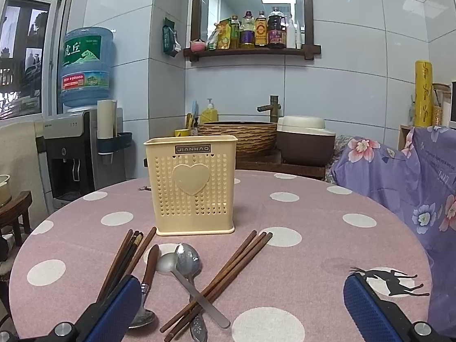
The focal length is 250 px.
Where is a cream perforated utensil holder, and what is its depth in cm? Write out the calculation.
Pixel: (194, 185)
Endpoints: (150, 187), (233, 184)
Size in the image = sqrt((233 - 150)**2 + (187 - 184)**2) = 83 px
Physical size ~ 13.1 cm
Depth = focal length * physical size / size in the image = 250 * 13.1 / 83 = 39.5 cm
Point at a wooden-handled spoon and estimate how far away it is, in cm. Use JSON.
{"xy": [147, 280], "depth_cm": 28.7}
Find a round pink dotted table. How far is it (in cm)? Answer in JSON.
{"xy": [323, 296], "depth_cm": 27.1}
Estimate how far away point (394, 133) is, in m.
1.222
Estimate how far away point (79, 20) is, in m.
0.923
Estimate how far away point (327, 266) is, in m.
0.329
